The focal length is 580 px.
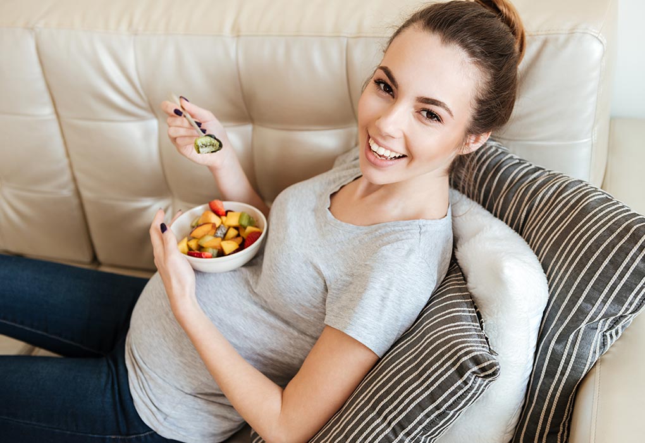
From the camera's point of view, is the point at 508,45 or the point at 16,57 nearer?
the point at 508,45

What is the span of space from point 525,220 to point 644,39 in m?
0.66

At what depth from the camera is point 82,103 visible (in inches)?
55.7

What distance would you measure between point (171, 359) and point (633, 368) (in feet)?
2.61

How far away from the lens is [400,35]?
3.15 ft

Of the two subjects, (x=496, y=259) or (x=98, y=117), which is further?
(x=98, y=117)

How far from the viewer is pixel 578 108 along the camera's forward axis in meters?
1.05

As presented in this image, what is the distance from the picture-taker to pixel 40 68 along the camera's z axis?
1.42 m

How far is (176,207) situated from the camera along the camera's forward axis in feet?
4.98

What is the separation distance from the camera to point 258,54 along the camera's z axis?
1.24 meters

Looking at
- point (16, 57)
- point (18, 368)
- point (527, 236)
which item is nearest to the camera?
point (527, 236)

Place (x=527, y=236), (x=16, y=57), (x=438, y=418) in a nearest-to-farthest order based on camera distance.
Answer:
(x=438, y=418), (x=527, y=236), (x=16, y=57)

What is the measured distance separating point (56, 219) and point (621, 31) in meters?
1.52

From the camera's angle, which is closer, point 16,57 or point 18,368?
point 18,368

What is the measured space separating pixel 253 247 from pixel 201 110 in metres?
0.33

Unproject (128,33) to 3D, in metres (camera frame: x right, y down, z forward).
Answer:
(-0.45, -0.43, 1.33)

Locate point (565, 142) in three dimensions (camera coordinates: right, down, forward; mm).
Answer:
(453, -147, 1081)

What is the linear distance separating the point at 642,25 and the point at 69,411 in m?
1.47

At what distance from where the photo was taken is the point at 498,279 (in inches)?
33.0

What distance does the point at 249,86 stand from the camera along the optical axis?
1.27 metres

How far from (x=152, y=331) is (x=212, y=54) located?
606 mm

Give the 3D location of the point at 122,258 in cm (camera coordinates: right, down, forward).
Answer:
(-56, 10, 164)

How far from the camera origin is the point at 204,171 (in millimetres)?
1410
